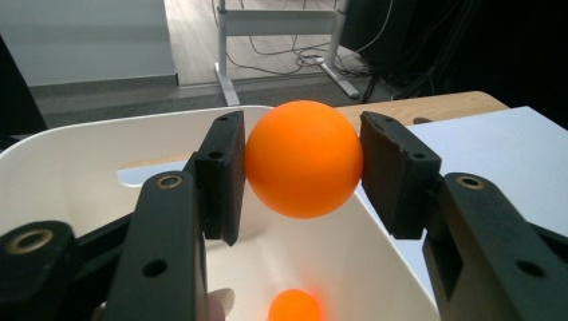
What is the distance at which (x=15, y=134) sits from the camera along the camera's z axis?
112.0 cm

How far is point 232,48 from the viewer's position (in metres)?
2.25

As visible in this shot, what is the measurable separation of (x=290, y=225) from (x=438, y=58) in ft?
5.23

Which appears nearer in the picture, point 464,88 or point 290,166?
point 290,166

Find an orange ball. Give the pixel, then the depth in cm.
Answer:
[303, 159], 9.5 cm

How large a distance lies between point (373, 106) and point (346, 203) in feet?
1.45

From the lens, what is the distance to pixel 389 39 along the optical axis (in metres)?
1.83

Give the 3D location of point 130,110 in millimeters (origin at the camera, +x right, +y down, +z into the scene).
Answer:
(-808, -266, 1525)

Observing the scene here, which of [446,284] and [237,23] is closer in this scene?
[446,284]

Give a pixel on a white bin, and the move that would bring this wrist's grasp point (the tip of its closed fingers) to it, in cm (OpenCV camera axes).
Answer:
(81,166), offset (-14.4, 0.9, 9.0)

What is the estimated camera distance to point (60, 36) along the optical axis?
1416 millimetres

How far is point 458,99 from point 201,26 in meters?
2.42

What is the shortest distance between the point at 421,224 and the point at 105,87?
1913 millimetres

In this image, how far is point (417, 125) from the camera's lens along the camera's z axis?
0.50 metres

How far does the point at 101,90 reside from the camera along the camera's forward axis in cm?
161.9

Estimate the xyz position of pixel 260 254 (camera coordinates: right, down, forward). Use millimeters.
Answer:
(-23, 94, 288)

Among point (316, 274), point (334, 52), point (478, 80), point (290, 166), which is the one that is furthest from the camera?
point (334, 52)

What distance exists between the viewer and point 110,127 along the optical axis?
190 millimetres

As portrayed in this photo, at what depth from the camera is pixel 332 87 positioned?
2.00m
